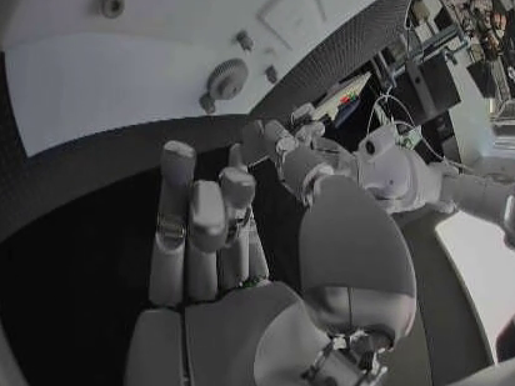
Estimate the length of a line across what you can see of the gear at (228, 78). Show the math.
Actual size ≈ 5.7 cm
Endpoints: (211, 96), (244, 63)
Apparent size = √((244 − 211)² + (96 − 63)²) = 47 px
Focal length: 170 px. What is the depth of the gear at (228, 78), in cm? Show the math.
Depth = focal length × actual size ÷ apparent size = 170 × 5.7 ÷ 47 = 20.6 cm
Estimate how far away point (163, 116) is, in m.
0.20
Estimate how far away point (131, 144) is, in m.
0.19
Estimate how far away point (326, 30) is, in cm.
23.6
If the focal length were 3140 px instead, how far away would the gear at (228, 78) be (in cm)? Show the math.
Depth = focal length × actual size ÷ apparent size = 3140 × 5.7 ÷ 47 = 380.8 cm
